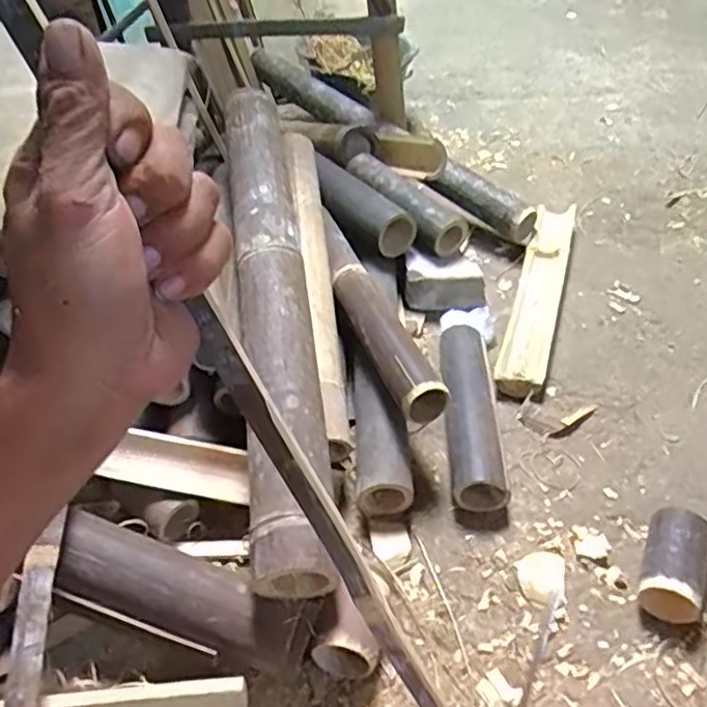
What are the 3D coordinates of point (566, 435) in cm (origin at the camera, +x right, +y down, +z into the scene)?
(27.0, 10.5, 85.9)

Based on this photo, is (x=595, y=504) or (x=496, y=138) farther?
(x=496, y=138)

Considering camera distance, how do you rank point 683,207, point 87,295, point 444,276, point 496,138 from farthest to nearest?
1. point 496,138
2. point 683,207
3. point 444,276
4. point 87,295

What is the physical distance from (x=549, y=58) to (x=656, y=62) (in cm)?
25.4

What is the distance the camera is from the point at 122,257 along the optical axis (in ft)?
0.773

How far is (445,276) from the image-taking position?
39.58 inches

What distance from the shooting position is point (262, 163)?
3.019 feet

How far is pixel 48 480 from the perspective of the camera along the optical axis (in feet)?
0.845

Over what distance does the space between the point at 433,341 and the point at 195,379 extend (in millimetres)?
373

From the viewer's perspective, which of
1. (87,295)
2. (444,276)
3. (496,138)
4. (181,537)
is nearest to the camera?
(87,295)

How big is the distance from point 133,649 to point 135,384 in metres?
0.521

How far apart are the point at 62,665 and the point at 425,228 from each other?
0.717m

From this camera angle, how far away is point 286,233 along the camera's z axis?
0.848 meters

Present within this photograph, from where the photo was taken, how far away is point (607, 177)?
1.307 metres

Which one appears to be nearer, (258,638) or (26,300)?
(26,300)

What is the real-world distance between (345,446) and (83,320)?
0.577m

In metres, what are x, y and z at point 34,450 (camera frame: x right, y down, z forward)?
(-0.117, 0.036, 0.248)

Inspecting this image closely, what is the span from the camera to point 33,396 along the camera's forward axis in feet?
0.785

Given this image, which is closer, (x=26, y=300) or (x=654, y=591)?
(x=26, y=300)

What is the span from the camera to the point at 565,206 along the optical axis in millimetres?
1212

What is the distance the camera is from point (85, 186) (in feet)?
0.750

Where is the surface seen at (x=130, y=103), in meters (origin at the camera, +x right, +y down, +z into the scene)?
(-0.084, -0.094, 0.254)

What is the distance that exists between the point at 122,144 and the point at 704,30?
1.984 meters
